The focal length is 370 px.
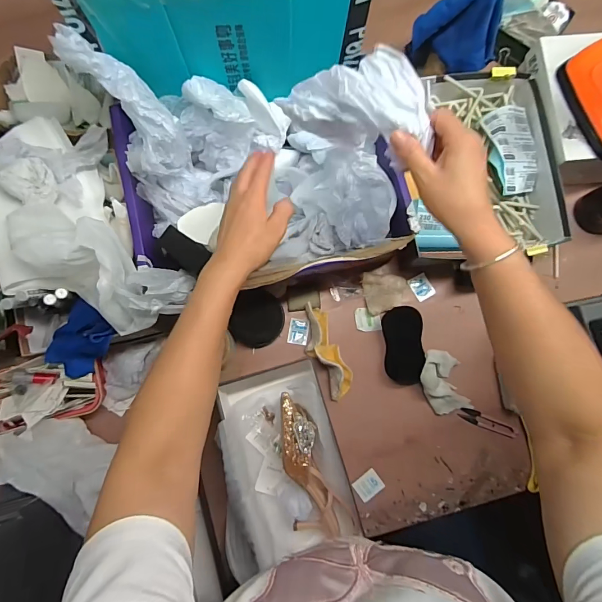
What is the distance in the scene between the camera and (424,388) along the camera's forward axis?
643 mm

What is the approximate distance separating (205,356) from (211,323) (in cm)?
3.4

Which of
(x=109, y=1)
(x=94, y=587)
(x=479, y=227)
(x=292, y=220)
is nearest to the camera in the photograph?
(x=94, y=587)

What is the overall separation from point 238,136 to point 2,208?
342mm

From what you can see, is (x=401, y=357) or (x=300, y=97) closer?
(x=300, y=97)

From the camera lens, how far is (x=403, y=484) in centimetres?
63.3

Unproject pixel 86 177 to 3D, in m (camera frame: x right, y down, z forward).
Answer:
(-0.325, -0.187, 0.566)

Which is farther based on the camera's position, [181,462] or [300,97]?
[300,97]

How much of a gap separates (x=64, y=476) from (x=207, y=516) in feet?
0.722

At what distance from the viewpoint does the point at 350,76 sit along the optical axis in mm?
362

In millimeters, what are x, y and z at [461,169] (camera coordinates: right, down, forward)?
(145, -118, 337)

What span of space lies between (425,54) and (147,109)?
1.723ft

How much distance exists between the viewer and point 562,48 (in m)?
0.601

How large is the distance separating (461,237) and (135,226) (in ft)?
1.411

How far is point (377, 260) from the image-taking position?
2.243 feet

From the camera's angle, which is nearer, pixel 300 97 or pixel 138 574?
pixel 138 574

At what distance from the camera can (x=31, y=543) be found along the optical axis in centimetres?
43.8

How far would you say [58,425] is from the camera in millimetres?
588

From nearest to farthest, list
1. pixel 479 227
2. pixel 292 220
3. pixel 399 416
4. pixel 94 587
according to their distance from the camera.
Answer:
pixel 94 587 < pixel 479 227 < pixel 292 220 < pixel 399 416

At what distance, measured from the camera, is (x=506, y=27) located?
679mm

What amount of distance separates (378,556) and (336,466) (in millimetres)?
245

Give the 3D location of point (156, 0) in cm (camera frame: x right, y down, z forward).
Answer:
(-15.8, -32.9, 41.0)

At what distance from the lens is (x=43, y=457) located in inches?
20.86
